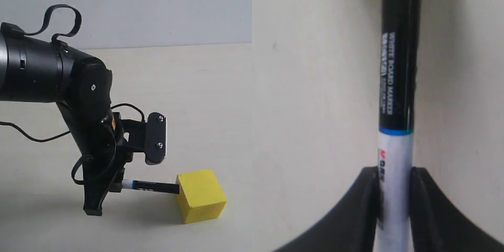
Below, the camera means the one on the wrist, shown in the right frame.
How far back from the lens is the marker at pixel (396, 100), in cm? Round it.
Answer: Roughly 10 cm from the viewpoint.
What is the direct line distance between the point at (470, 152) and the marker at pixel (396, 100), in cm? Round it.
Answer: About 9 cm, straight-line.
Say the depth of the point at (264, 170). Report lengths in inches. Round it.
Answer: Roughly 7 in from the viewpoint.
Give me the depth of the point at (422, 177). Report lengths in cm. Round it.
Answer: Its depth is about 10 cm.
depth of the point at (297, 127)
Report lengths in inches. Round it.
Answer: 7 in from the camera.
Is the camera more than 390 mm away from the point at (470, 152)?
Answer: no
